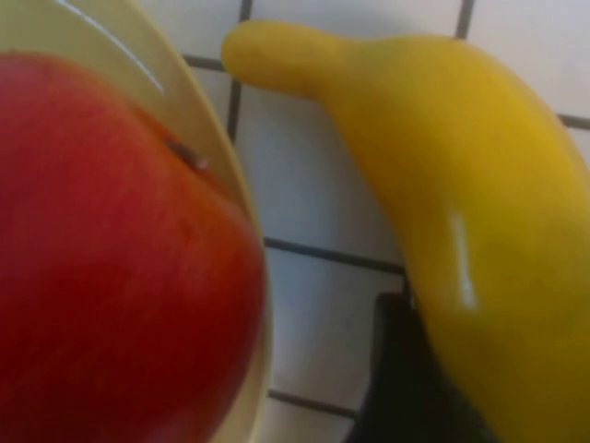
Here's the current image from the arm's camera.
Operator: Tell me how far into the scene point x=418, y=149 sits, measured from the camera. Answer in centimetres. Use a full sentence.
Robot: The range from the camera to point x=418, y=149 is 10.7 cm.
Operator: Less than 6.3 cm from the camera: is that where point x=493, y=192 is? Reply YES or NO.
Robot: NO
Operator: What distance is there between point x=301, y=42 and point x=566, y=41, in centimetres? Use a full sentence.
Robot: Taking depth into account, point x=301, y=42 and point x=566, y=41 are 6.4 cm apart.
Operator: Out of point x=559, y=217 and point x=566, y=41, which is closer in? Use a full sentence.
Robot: From the camera's viewpoint, the closer of point x=559, y=217 and point x=566, y=41 is point x=559, y=217.
